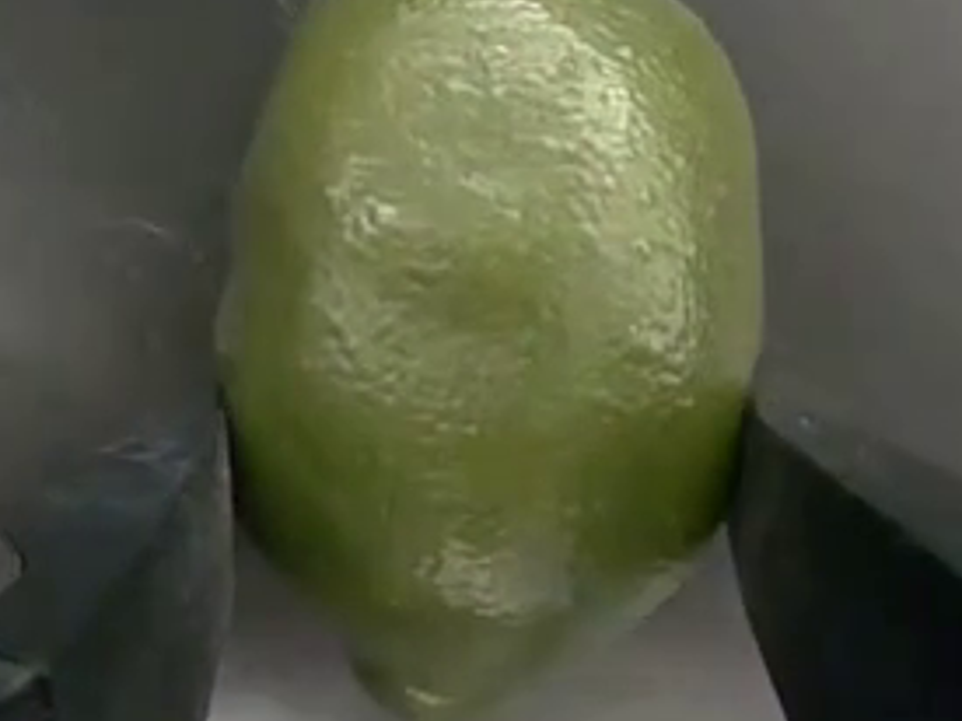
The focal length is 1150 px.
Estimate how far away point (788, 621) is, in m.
0.09
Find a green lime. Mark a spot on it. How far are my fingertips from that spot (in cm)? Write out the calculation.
Where the fingertips would meet: pixel (512, 442), depth ~ 10.9 cm
Green lime: pixel (484, 292), depth ~ 9.4 cm
Ahead = object depth - fingertip depth = 9.4 - 10.9 = -1.5 cm
Right of the fingertips ~ -0.4 cm
Down from the fingertips ~ -1.5 cm
Straight-line distance = sqrt(ahead**2 + right**2 + down**2) = sqrt((-1.5)**2 + (-0.4)**2 + (-1.5)**2) = 2.2 cm
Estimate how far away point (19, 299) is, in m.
0.15
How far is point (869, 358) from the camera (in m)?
0.17
